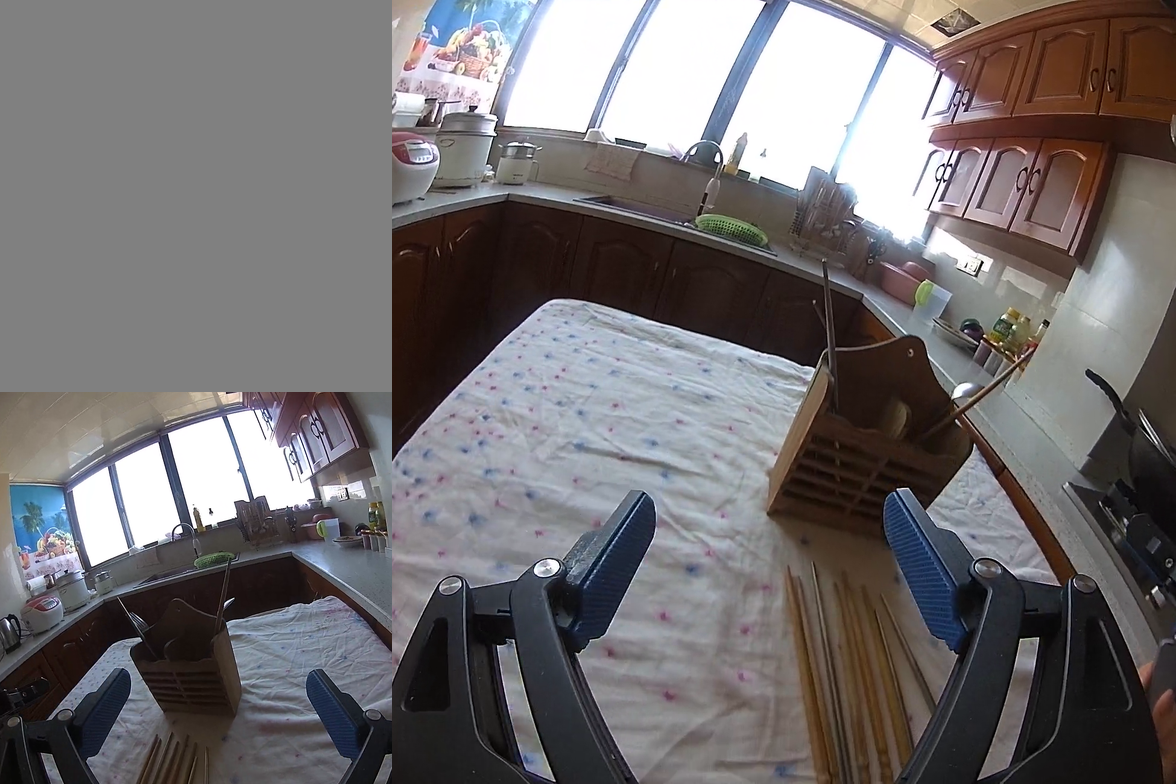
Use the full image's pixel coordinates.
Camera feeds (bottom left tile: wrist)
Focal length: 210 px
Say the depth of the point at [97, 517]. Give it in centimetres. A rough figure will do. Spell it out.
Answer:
Two hundred twenty-three centimetres
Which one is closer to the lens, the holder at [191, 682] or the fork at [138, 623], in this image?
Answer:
The holder
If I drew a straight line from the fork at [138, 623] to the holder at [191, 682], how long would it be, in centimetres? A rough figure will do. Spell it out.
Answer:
Fourteen centimetres
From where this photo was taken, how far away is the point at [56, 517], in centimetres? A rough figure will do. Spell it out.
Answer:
One hundred ninety-eight centimetres
